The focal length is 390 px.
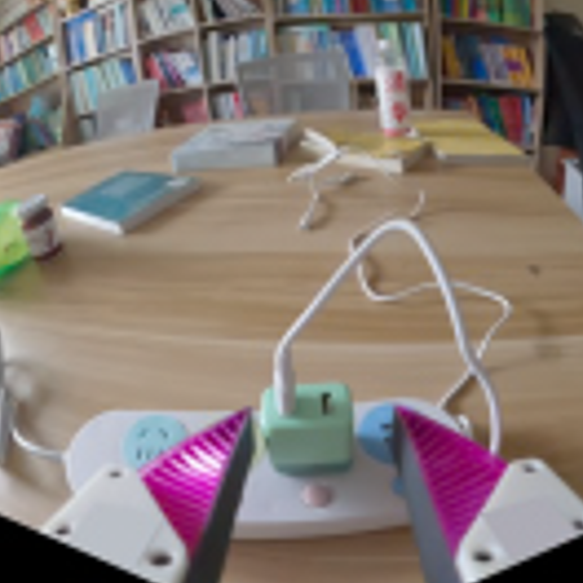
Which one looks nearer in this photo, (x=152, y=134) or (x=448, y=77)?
(x=152, y=134)

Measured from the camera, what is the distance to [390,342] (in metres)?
0.301

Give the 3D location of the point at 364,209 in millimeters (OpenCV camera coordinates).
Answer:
(95, -106, 491)

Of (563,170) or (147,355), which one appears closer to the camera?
(147,355)

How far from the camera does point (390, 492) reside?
0.171 meters

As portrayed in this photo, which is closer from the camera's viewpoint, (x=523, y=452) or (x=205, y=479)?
(x=205, y=479)

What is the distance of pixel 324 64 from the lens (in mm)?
1389

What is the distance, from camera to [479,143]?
64.0cm

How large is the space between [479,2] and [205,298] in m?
2.022

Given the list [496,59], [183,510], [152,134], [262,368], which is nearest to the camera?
[183,510]

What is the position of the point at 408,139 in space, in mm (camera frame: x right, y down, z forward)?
(217, -283, 659)

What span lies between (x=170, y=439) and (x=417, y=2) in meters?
2.055

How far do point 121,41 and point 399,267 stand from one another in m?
2.298

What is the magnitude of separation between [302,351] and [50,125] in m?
2.818

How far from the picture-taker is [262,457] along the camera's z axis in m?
0.194

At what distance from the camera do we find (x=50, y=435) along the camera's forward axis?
25.0 cm

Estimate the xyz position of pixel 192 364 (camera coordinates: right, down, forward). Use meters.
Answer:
(-0.082, 0.060, 0.307)

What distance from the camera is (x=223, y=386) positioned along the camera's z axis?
285 millimetres

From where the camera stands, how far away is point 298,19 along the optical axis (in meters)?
1.593

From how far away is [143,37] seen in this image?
1741 mm

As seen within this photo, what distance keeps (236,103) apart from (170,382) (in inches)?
76.93

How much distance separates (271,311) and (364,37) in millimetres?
1787

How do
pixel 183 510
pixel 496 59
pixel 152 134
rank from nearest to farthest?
pixel 183 510, pixel 152 134, pixel 496 59
